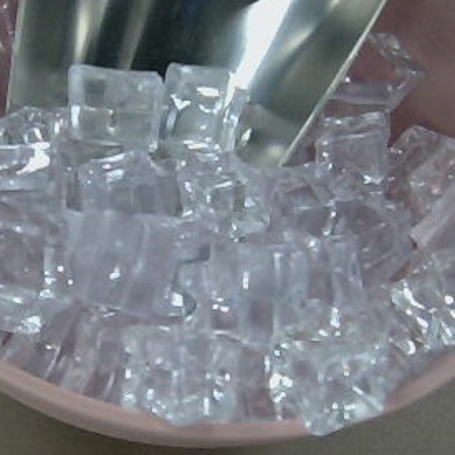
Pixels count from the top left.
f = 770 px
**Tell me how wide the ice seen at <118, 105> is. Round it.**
0.03 m

